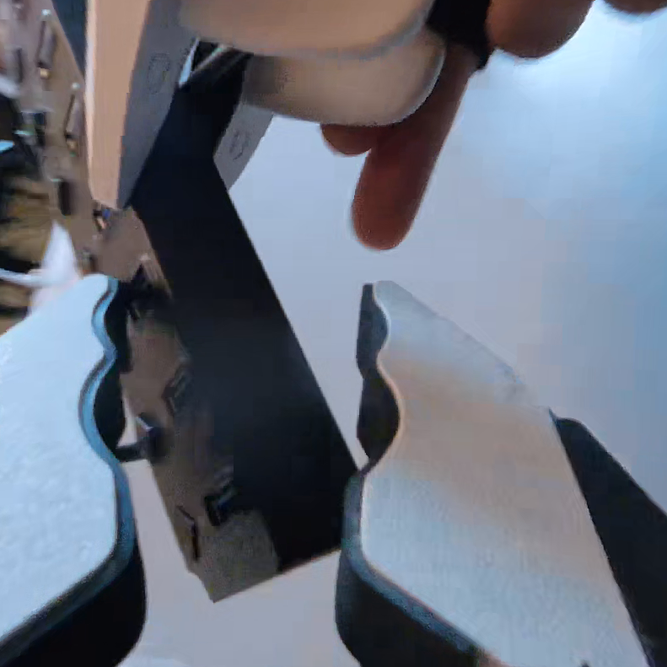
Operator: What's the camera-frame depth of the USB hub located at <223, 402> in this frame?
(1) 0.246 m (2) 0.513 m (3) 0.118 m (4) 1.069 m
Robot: (3)
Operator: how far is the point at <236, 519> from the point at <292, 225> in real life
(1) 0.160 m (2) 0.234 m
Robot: (2)
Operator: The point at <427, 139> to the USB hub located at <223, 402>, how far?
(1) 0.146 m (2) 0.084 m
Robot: (2)
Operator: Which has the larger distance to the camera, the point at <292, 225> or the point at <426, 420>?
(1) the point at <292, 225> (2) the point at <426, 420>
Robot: (1)
